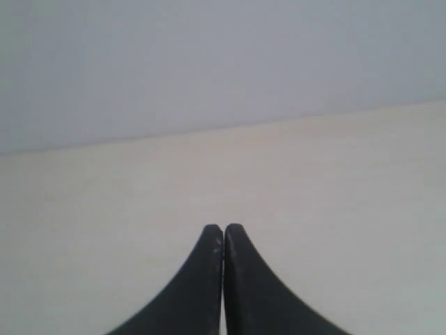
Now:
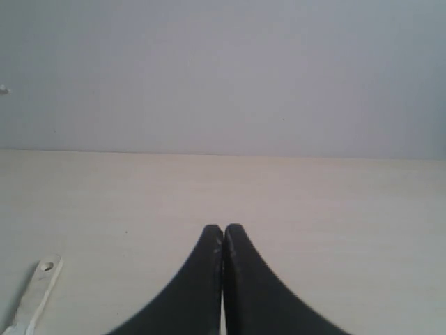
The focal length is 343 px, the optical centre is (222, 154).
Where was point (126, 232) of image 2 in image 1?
hidden
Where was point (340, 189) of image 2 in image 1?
[439, 173]
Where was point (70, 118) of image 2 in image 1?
[40, 113]
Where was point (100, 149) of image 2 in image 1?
[93, 139]
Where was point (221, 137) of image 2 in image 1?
[251, 103]
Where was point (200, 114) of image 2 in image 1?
[215, 80]
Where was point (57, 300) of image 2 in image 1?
out of view
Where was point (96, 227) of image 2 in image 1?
[112, 309]
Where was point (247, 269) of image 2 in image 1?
on the gripper
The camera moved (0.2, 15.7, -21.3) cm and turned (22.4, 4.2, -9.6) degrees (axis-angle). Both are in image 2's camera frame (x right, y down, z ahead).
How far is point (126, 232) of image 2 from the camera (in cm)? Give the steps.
In image 1: hidden, so can't triangulate
Depth by eye ≈ 46.8 cm
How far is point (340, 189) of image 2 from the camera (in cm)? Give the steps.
In image 1: (439, 173)
Lens distortion: small
Corrected for the turn = (439, 173) rotated by (-22.4, -4.2, 9.6) degrees = (411, 352)
Disparity in y = 352 - 189 = 163 px
Pixels from centre = 352 - 154 = 198 px
Depth = (focal length * move down - pixels from centre * move ahead) / disparity = (343 * 15.7 - 198 * (-21.3)) / 163 = (5385.1 - (-4217.4)) / 163 = 9602.5 / 163 = 58.9 cm
